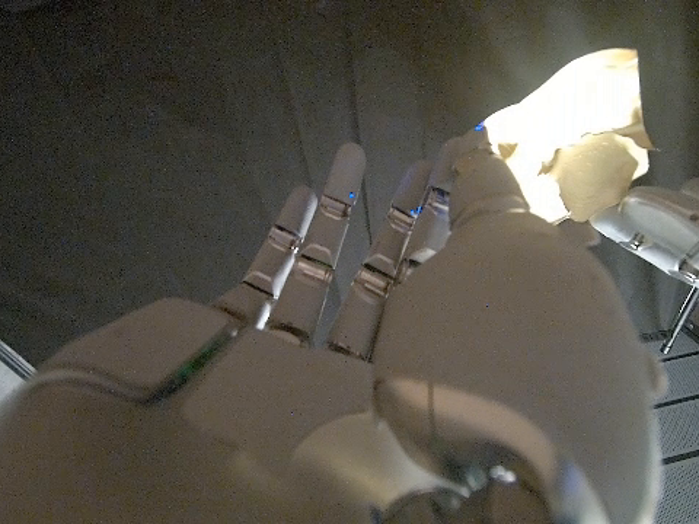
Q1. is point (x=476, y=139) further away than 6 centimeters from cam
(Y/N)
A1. Y

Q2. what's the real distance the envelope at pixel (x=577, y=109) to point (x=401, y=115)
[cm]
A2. 42.1 centimeters

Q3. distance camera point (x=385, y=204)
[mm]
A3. 578 millimeters

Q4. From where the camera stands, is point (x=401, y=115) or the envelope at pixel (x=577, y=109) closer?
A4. the envelope at pixel (x=577, y=109)

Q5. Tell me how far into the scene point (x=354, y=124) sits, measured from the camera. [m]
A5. 0.510 meters

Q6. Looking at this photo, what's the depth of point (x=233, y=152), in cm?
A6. 51.1 centimeters

